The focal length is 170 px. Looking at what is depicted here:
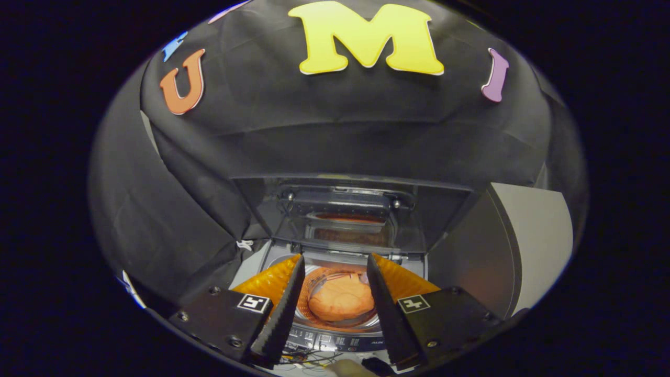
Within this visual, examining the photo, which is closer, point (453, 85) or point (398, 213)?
point (398, 213)

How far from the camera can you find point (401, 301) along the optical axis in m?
0.064

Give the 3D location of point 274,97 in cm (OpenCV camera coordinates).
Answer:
(-18.7, -30.5, 38.3)

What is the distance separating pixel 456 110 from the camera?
1.201 ft

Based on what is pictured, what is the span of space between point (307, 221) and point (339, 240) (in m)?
0.077

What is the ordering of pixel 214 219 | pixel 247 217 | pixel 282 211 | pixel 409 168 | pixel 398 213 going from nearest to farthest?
1. pixel 398 213
2. pixel 282 211
3. pixel 409 168
4. pixel 214 219
5. pixel 247 217

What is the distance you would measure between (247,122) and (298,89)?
214 millimetres

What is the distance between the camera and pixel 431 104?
1.217 ft

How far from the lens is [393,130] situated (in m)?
0.462

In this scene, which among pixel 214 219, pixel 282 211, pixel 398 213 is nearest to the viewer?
pixel 398 213

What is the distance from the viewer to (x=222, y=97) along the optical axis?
358 millimetres

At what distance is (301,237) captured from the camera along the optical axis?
0.320m

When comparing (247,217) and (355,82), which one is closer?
(355,82)

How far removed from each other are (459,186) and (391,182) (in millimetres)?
93

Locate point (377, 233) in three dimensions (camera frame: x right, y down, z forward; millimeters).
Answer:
(61, 79, 259)

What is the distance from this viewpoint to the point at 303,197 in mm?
224

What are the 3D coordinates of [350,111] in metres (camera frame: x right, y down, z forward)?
(0.031, -0.252, 0.423)

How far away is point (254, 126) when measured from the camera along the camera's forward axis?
0.464 metres

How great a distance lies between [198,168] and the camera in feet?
1.992

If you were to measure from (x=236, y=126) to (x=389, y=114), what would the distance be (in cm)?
49.7

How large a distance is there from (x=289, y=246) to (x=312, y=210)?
182mm

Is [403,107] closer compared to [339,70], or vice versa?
[339,70]
